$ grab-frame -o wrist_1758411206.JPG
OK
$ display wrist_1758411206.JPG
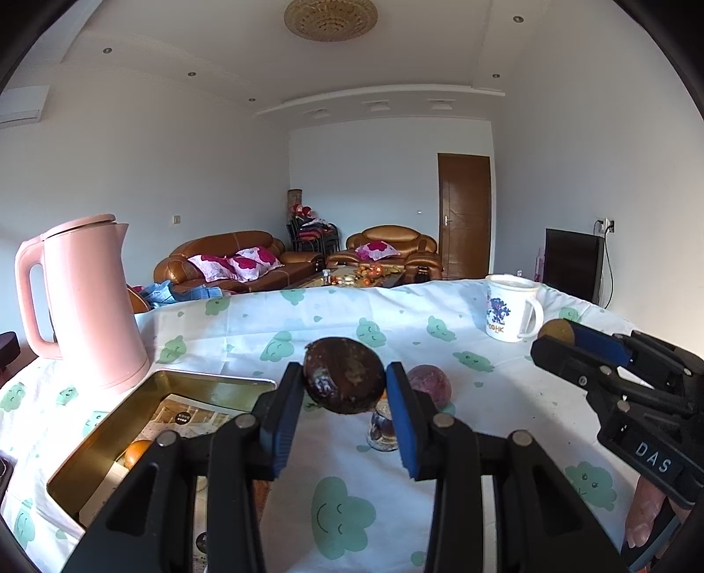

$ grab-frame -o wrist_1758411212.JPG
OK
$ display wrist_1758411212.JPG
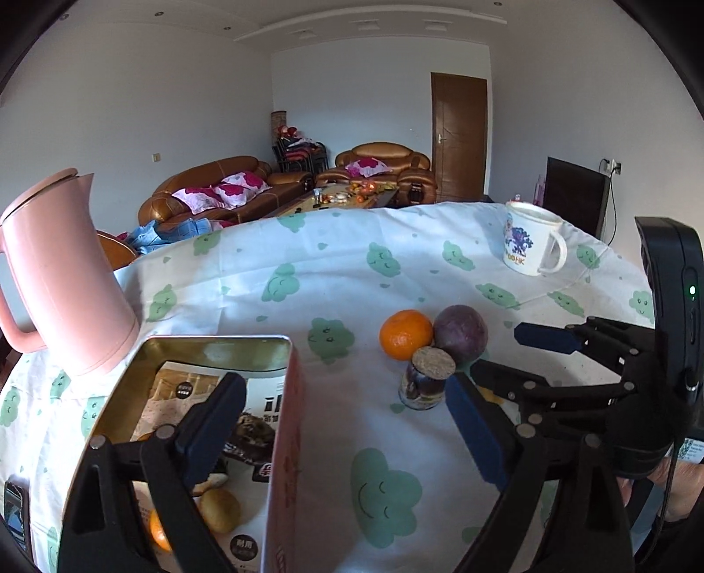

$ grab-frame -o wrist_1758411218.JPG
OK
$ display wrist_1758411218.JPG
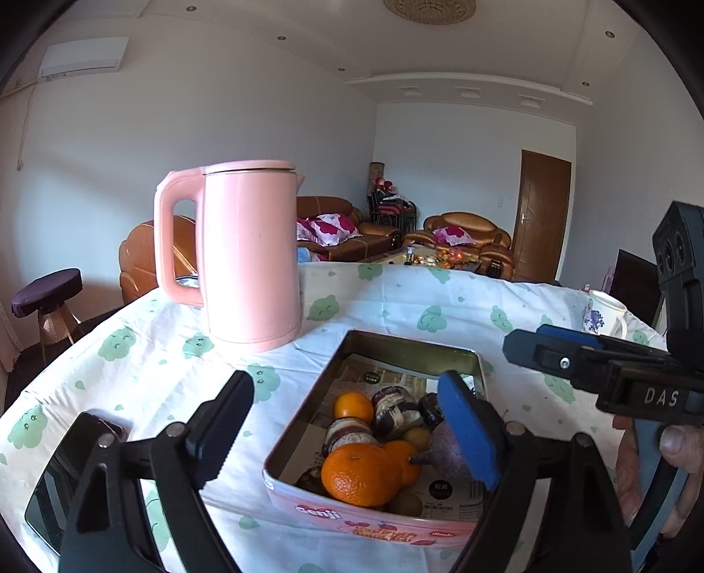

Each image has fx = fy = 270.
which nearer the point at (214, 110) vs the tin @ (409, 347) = tin @ (409, 347)
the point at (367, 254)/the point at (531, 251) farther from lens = point at (531, 251)
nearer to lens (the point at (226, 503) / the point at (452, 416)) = point at (452, 416)
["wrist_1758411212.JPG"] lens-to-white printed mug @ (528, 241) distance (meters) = 0.32
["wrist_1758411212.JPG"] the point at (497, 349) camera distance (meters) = 0.23
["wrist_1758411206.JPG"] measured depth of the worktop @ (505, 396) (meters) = 0.25
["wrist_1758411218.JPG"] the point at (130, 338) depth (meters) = 0.27
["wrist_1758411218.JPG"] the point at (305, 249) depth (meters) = 1.66
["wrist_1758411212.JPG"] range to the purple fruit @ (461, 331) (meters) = 0.20
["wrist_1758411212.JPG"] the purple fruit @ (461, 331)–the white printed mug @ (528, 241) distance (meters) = 0.24
